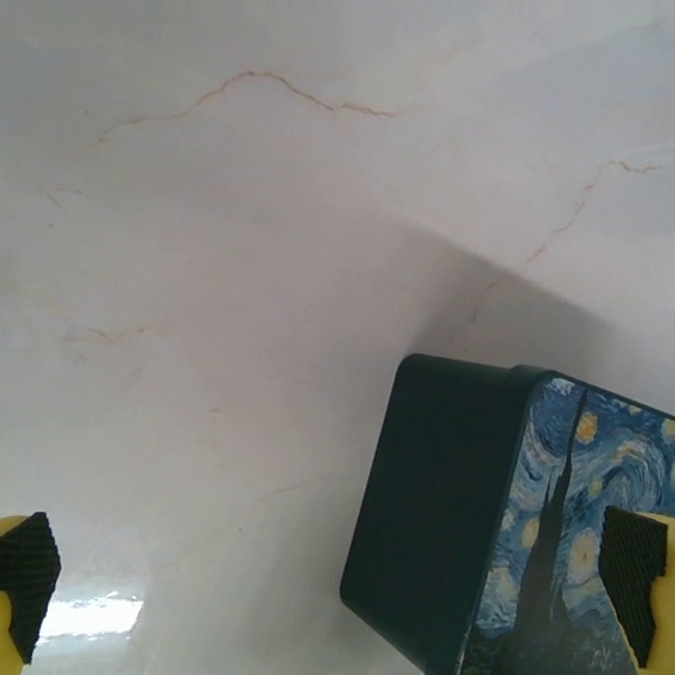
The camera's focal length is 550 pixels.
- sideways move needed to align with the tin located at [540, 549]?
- right: 8 centimetres
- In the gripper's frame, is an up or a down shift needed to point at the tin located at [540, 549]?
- down
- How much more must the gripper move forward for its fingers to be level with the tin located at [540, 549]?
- around 8 centimetres
